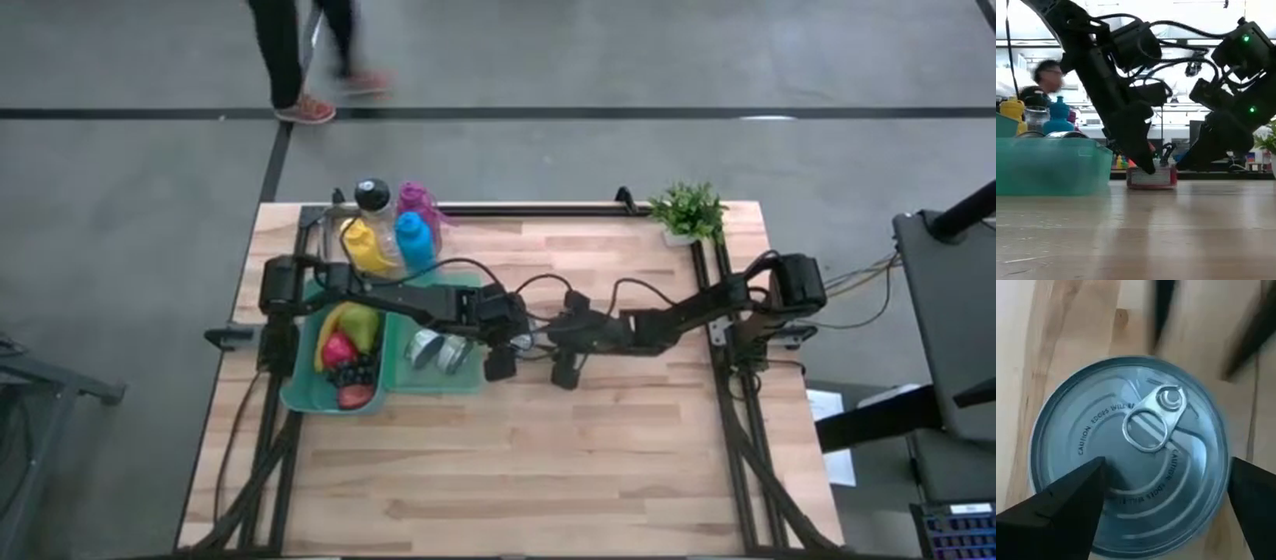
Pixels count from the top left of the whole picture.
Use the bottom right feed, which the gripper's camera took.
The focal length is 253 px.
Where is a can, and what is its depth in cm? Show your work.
Location: (1130, 455)
Edges: (1065, 381), (1201, 527)
Span in the image = sqrt((1201 - 1065)^2 + (527 - 381)^2) = 200 px
True span: about 8.0 cm
Distance from the camera = focal length * true span / span in the image = 253 * 8.0 / 200 = 10.1 cm
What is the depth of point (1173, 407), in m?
0.105
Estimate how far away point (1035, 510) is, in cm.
6.1
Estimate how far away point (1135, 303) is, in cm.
15.4
